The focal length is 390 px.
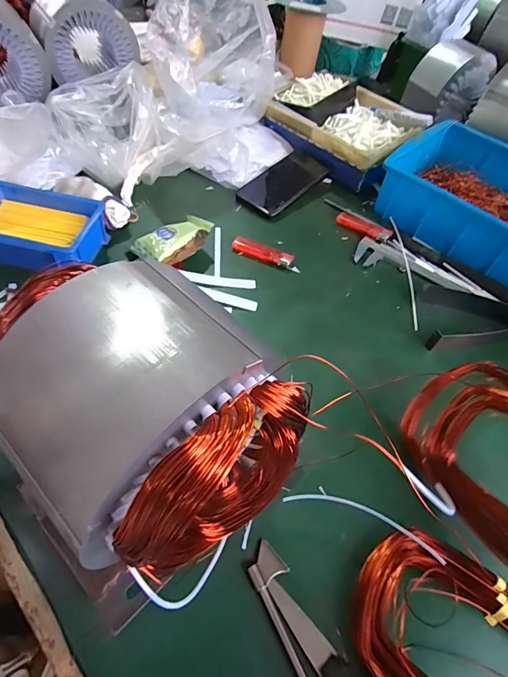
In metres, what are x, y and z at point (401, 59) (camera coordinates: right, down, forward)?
(0.318, -0.603, 0.839)

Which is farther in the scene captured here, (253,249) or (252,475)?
(253,249)

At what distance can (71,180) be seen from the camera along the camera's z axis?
52.0 centimetres

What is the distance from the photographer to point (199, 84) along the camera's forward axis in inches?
30.28

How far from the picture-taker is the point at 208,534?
0.261 meters

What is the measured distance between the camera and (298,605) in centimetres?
29.8

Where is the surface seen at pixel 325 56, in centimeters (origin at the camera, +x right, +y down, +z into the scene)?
(17.0, -66.9, 92.0)

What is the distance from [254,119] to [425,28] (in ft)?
1.380

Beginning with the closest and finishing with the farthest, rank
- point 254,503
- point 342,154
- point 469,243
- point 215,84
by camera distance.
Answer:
1. point 254,503
2. point 469,243
3. point 342,154
4. point 215,84

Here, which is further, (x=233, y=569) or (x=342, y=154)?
(x=342, y=154)

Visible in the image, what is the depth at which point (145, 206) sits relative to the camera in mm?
575

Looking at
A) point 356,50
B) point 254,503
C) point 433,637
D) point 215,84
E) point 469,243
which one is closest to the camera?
point 254,503

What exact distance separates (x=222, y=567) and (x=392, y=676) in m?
0.140

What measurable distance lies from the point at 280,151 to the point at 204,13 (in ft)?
0.715

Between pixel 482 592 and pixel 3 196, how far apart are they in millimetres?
649

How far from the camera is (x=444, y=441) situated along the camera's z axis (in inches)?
13.37

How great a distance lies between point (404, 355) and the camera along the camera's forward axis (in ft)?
1.484

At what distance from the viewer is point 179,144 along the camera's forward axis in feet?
1.762

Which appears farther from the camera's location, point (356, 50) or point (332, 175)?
point (356, 50)

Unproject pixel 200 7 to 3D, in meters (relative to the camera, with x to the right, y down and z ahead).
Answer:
(-0.077, -0.478, 0.560)

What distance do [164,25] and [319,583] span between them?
664 mm

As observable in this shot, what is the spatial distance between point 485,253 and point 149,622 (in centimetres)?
56.5

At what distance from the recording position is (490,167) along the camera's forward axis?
2.078 ft
